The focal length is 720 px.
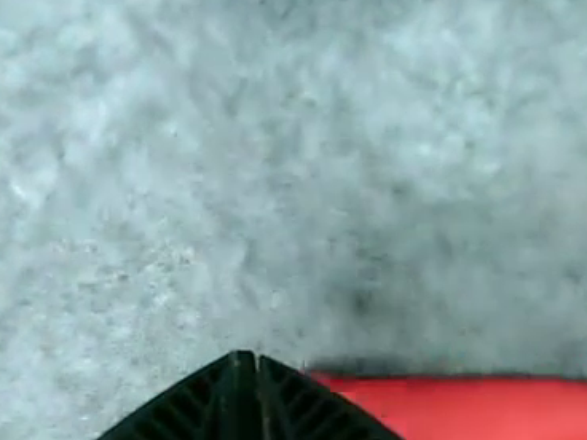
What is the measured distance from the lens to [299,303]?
5.55 inches

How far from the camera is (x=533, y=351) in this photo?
144mm

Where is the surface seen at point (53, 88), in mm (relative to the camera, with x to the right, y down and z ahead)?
(-40, -22, 122)

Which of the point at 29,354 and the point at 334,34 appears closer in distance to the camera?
the point at 334,34

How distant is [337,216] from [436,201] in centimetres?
1.8

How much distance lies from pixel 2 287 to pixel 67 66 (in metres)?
0.050

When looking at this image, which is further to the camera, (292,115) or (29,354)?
(29,354)

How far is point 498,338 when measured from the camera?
143 millimetres

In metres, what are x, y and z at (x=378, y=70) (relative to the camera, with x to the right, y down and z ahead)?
(0.014, -0.024, 0.118)

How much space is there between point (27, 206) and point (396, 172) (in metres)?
0.067

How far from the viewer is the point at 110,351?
0.149 metres

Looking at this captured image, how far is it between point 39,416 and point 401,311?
84mm

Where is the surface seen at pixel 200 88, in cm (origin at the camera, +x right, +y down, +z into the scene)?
(-1.5, -2.2, 12.0)

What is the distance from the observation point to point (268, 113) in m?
0.122

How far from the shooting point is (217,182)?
0.423ft

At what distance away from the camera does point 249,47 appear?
11.7cm

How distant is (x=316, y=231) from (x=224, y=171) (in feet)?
0.067

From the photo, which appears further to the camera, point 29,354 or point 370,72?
point 29,354

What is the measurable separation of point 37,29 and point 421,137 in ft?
0.213

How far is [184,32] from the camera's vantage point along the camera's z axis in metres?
0.116

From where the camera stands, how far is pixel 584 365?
14.6 centimetres
